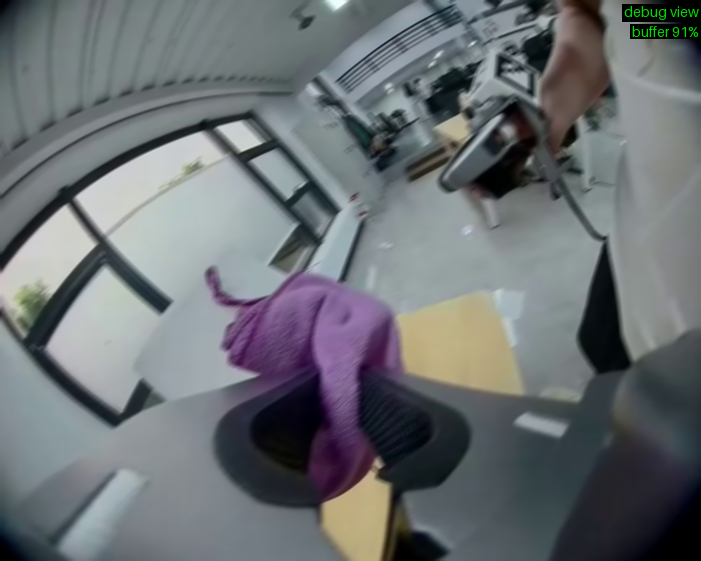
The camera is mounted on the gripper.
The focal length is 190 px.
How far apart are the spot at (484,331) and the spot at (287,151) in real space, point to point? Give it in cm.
around 319 cm
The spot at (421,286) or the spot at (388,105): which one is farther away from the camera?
the spot at (388,105)
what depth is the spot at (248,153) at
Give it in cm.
around 186 cm
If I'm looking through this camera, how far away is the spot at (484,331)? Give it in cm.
around 30 cm
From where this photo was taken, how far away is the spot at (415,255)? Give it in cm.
around 172 cm
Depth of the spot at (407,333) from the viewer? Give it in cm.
around 40 cm
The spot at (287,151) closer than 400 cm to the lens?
yes
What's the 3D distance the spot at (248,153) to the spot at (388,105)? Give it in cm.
around 611 cm
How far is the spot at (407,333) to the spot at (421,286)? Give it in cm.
around 113 cm
